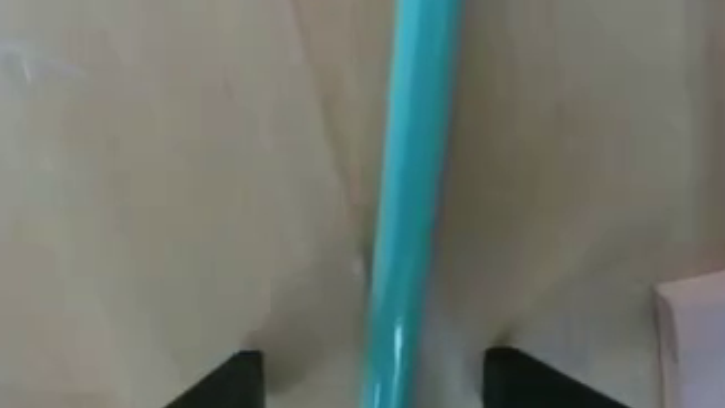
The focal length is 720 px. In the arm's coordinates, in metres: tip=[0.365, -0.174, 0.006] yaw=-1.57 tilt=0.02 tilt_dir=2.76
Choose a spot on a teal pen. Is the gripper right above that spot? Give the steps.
Teal pen: at (426, 3)
Where the gripper would land: (379, 379)
Offset right in the image ≈ 0.002 m
Offset up in the image ≈ 0.054 m
Image right, in the arm's axes = (cos(yaw), sin(yaw)) = (cos(-1.57), sin(-1.57)) = (0.001, -1.000)
Image up, in the arm's axes = (-sin(yaw), cos(yaw)) = (1.000, 0.001)
Move = offset right × image right + offset up × image up = 0.002 × (0.001, -1.000) + 0.054 × (1.000, 0.001) = (0.054, -0.002) m
New position = tip + move = (0.365, -0.174) + (0.054, -0.002) = (0.419, -0.176) m
Length of the move = √(0.054² + (-0.002)²) = 0.054 m
Lined up (within 0.02 m)? 0.054 ≥ 0.02, so no
